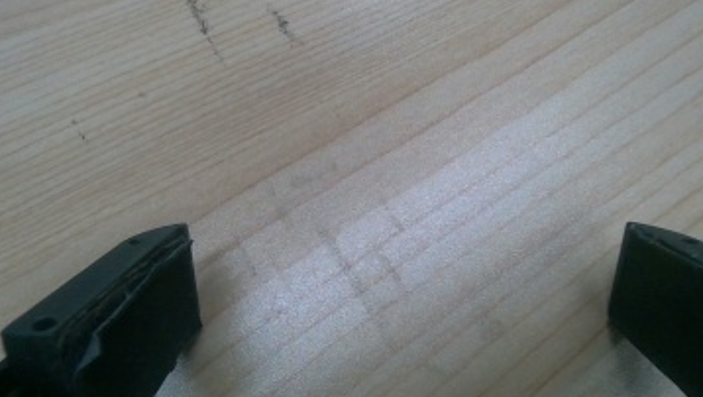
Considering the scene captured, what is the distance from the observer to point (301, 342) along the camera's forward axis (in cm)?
9.5

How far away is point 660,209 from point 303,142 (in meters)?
0.093

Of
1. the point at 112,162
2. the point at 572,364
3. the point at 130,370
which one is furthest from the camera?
the point at 112,162

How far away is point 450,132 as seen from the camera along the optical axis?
11.5 centimetres

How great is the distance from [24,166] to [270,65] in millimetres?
70

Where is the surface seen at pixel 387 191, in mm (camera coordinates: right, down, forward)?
(9, -2, 109)

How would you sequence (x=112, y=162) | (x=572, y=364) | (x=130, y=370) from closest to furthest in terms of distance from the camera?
(x=130, y=370) → (x=572, y=364) → (x=112, y=162)

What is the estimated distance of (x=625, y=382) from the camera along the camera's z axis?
0.091 m

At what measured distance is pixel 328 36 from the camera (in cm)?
12.8

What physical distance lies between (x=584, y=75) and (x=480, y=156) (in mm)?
42

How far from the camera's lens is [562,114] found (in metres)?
0.117

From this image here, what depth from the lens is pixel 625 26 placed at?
12.8cm

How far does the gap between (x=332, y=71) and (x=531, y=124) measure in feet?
0.187

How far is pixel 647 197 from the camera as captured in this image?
107mm

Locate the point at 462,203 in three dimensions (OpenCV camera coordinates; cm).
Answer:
(2.8, 0.1, 10.7)

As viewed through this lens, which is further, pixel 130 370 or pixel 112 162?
pixel 112 162

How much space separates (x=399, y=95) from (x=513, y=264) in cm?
5.5

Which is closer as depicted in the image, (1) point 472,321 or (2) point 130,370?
(2) point 130,370

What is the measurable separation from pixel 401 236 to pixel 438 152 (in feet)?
0.084

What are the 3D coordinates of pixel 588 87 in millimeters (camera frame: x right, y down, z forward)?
(67, -31, 120)

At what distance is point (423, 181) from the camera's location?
0.110 meters

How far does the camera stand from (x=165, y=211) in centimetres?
10.8
